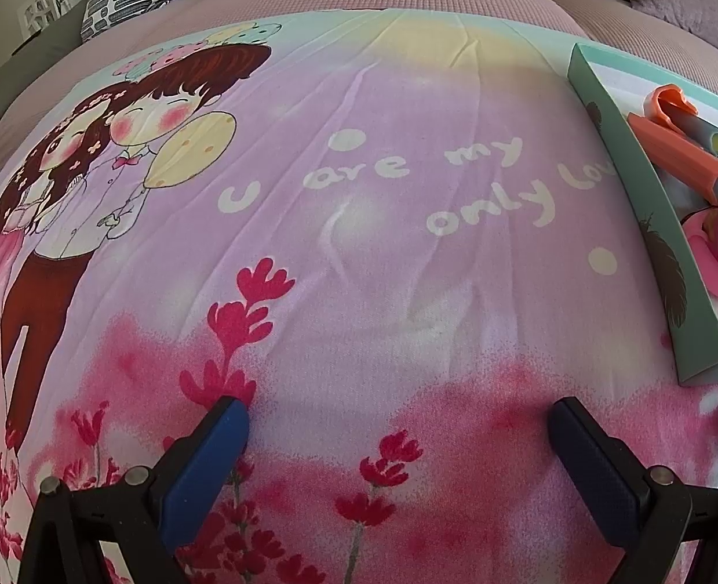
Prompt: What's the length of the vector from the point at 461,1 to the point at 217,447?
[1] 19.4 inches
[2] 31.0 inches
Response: [1] 19.4 inches

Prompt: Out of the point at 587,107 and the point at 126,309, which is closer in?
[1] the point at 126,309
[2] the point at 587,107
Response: [1] the point at 126,309

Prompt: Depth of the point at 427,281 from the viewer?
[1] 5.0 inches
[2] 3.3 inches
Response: [1] 5.0 inches

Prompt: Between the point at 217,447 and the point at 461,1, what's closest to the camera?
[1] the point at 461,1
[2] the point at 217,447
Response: [2] the point at 217,447

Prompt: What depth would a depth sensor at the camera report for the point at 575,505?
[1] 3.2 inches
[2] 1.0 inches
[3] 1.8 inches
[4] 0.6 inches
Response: [1] 3.2 inches

